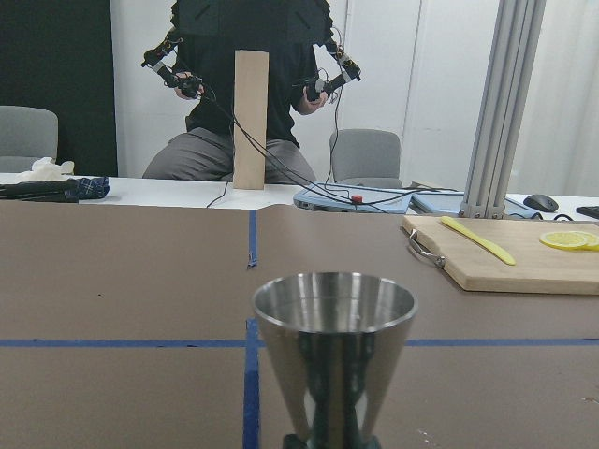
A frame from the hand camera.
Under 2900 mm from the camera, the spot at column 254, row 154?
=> Yes
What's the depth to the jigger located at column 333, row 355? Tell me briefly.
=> Close to 160 mm.
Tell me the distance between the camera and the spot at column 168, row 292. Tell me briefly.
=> The depth is 430 mm.
